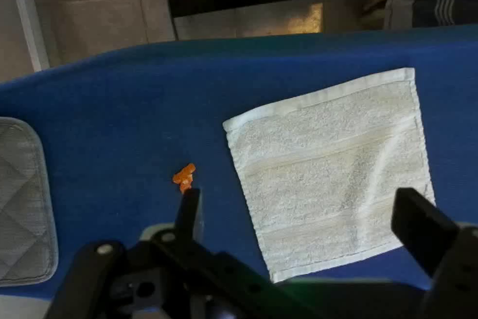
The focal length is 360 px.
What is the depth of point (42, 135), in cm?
41.5
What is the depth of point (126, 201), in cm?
43.8
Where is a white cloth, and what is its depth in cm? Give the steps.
Location: (327, 147)
Opposite edges: (246, 201), (425, 150)
Span in pixels = sqrt((425 - 246)^2 + (201 - 150)^2) = 186 px
Physical span ≈ 23.1 cm
Distance = focal length * physical span / span in pixels = 360 * 23.1 / 186 = 44.7 cm
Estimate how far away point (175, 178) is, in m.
0.429
